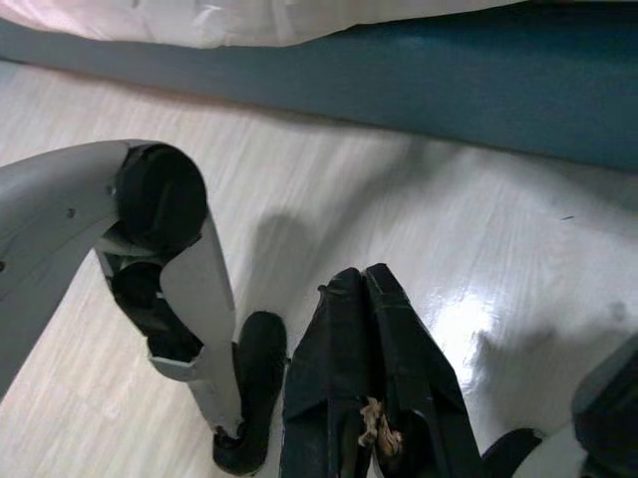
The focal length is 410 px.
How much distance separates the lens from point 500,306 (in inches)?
20.06

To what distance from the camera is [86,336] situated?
2.246ft

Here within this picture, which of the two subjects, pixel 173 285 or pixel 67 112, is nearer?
pixel 173 285

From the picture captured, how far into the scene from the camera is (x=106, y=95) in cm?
81.5

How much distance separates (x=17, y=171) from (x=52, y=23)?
41.6 cm

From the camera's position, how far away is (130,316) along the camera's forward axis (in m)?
0.310

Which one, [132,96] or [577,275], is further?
[132,96]

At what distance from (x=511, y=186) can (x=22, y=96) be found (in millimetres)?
1117

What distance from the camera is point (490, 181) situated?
535 millimetres

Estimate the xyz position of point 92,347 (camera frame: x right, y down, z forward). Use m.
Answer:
(-0.383, 0.191, 0.675)

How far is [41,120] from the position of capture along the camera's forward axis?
3.023 feet

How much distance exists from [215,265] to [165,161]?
108 mm

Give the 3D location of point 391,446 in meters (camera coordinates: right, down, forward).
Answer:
(0.011, 0.034, 0.065)

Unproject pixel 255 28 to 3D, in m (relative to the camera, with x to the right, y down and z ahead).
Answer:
(-0.058, -0.183, 0.360)

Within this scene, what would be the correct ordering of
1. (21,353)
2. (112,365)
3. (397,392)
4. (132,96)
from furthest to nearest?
(132,96)
(112,365)
(21,353)
(397,392)

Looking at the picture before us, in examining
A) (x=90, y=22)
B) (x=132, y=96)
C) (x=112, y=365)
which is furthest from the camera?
(x=132, y=96)

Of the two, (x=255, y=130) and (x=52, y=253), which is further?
(x=255, y=130)

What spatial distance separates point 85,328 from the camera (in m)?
0.689

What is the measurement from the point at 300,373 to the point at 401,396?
0.019 meters

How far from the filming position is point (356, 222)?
0.571m

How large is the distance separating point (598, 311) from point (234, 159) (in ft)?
1.792

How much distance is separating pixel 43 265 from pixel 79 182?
5.3 centimetres

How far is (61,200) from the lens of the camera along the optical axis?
0.215 metres
